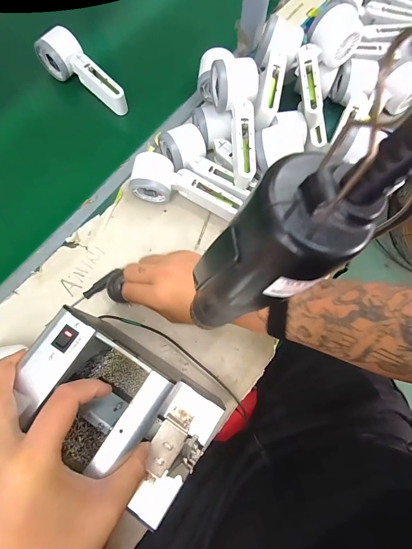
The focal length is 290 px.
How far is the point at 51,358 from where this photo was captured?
0.806ft

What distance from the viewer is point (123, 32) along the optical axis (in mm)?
698

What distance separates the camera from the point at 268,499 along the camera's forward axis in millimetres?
317

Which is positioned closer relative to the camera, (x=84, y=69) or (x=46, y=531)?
(x=46, y=531)

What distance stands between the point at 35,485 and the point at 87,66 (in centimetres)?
56.4

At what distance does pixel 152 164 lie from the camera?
41.4cm

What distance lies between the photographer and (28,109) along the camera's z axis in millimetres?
704

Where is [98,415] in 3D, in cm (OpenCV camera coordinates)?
(-9.2, 12.1, 25.2)

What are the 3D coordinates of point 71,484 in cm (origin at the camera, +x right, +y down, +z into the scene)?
(-8.7, 13.6, 18.9)

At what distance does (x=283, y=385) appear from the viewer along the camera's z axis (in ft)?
1.485

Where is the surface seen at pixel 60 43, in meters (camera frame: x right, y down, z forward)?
(-0.239, -0.379, 0.481)

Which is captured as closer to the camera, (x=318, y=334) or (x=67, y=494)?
(x=67, y=494)

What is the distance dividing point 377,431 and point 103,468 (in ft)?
1.210

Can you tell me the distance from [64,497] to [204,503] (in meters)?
0.296

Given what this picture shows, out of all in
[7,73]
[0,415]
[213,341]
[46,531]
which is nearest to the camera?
[46,531]

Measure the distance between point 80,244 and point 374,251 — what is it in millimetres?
1275

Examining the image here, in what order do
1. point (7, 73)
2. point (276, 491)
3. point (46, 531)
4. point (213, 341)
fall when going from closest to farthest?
point (46, 531), point (276, 491), point (213, 341), point (7, 73)

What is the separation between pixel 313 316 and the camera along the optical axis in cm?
28.5

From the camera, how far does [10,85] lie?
2.156 feet

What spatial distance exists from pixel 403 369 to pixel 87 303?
372 mm

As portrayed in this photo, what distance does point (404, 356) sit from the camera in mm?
251

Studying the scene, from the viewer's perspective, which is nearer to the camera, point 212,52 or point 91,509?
point 91,509

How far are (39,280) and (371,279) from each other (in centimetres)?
137.1
